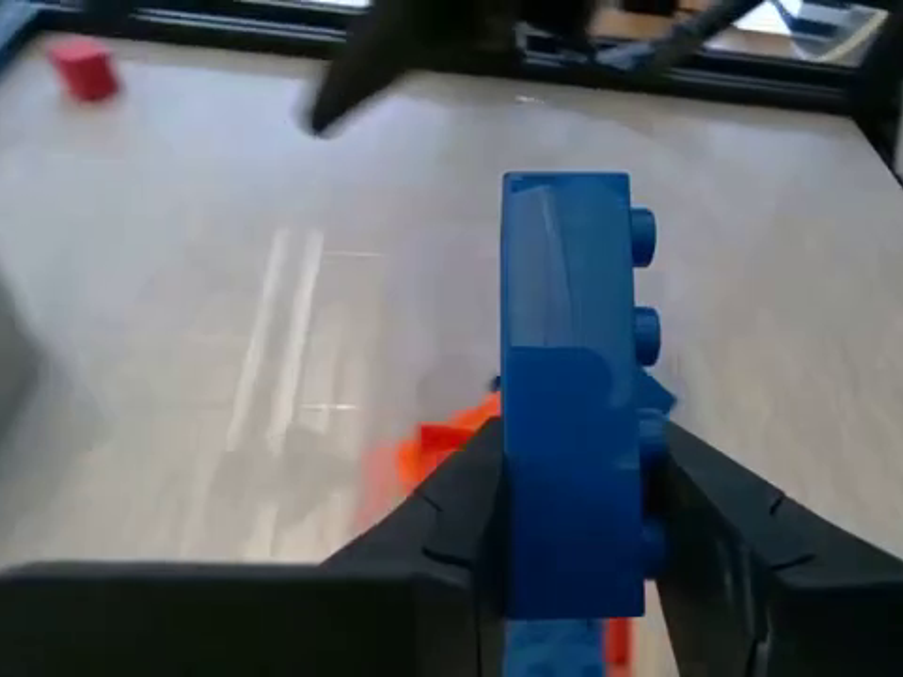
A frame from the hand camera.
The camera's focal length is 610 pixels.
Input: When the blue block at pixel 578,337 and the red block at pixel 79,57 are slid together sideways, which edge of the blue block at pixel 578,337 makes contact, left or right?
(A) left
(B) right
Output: (A)
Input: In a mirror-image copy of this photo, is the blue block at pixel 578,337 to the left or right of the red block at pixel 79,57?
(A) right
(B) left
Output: (B)
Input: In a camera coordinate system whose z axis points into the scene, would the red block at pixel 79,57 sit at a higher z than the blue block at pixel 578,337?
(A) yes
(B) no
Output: (A)
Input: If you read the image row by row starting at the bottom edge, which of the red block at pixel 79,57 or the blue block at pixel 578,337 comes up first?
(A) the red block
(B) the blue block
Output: (B)
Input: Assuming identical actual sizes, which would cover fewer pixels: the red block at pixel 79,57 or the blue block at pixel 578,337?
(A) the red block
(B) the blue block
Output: (A)
